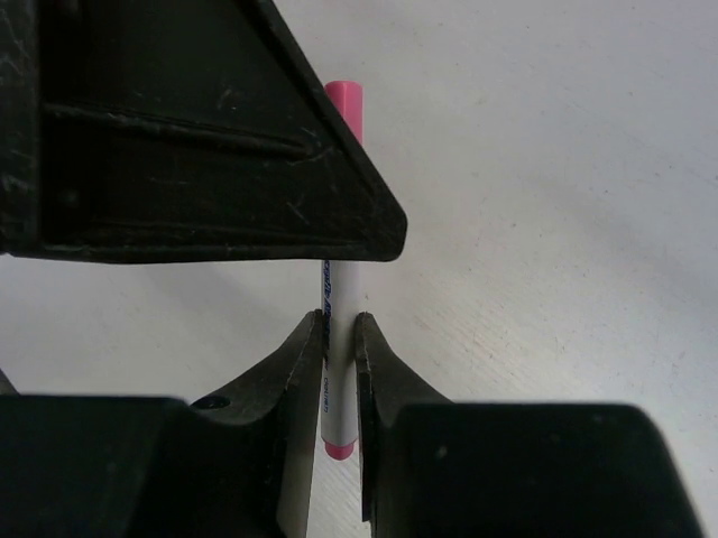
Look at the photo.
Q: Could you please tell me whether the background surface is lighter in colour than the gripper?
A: Yes, the background surface is lighter than the gripper.
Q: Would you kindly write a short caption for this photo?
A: Black gripper with a pink and white marker
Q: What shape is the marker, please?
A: A long, thin cylinder
Q: Follow the gripper's pointing line: does it get within 0.7 centimetres of the pink-capped marker at pixel column 340, row 286? Reply YES or NO.
A: NO
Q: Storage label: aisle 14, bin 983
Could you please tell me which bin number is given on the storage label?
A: The storage label gives bin 983.
Q: Say the depth of the pink-capped marker at pixel column 340, row 286. Write numbers in words.
A: fourteen centimetres
